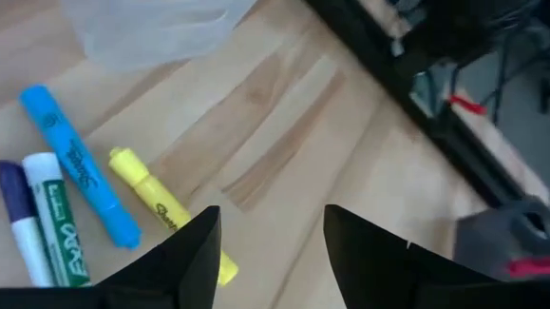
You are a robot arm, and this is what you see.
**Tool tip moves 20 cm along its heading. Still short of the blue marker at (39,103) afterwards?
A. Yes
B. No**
B

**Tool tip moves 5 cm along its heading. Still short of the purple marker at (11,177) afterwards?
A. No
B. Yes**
B

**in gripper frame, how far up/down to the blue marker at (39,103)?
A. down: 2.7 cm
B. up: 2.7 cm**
B

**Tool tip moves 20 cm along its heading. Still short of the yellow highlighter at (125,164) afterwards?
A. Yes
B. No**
B

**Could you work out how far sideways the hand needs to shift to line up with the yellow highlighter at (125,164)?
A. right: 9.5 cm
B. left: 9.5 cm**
B

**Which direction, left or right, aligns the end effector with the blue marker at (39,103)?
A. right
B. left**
B

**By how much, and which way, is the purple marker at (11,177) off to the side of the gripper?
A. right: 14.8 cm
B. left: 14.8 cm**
B

